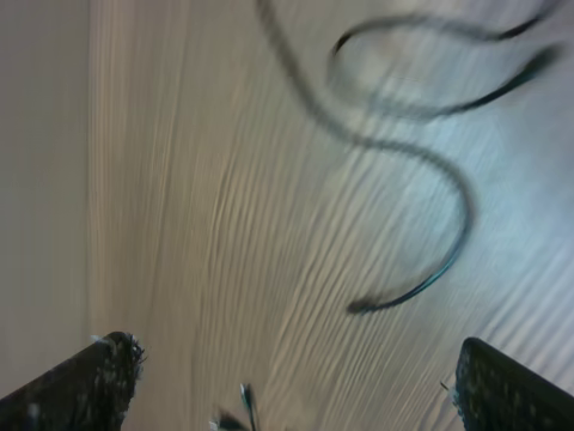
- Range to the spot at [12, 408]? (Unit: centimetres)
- 6 centimetres.
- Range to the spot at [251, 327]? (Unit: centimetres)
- 46 centimetres.
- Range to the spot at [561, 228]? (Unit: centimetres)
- 25 centimetres.
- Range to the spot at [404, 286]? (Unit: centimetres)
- 33 centimetres.
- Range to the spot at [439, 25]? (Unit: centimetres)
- 26 centimetres.
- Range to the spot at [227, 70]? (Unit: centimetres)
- 38 centimetres.
